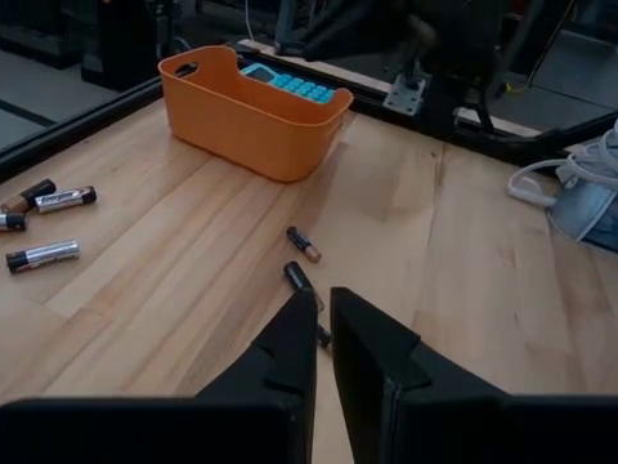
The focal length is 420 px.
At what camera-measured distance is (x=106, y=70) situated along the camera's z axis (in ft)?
7.47

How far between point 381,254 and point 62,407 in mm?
386

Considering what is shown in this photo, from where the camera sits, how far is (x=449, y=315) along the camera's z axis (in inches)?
14.43

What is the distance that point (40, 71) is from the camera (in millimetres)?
2338

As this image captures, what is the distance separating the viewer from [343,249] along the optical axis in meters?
0.40

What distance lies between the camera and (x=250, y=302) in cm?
32.7

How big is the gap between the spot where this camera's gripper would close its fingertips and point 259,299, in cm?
22.8

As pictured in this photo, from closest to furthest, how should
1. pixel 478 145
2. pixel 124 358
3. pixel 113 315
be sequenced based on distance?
pixel 124 358
pixel 113 315
pixel 478 145

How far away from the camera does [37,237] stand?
1.068ft

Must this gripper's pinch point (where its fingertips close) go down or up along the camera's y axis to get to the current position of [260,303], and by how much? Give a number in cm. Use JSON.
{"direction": "down", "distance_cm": 3.7}

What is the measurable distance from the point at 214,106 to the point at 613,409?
1.450 ft

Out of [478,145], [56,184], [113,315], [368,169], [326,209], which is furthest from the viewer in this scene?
[478,145]

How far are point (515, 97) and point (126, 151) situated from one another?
3.73 meters

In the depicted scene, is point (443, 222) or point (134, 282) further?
point (443, 222)

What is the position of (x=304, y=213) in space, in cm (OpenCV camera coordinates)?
(-0.5, -1.9, 43.1)

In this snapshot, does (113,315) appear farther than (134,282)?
No

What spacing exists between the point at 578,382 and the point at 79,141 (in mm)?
525

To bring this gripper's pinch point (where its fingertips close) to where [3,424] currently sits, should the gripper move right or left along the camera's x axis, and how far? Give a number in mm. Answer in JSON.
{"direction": "left", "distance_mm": 29}

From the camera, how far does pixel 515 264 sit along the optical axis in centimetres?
44.5

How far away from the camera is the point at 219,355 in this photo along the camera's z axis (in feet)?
0.94

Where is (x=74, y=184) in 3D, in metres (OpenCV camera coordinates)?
(-0.226, -0.045, 0.385)

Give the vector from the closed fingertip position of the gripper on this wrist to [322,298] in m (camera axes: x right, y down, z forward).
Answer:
(0.009, 0.035, 0.238)

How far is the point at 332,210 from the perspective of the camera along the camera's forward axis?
446mm

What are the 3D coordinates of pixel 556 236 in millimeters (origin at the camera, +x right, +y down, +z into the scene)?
(290, 5, 507)

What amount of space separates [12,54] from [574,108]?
4159 millimetres

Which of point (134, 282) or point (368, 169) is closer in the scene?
point (134, 282)

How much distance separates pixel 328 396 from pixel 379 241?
18.2cm
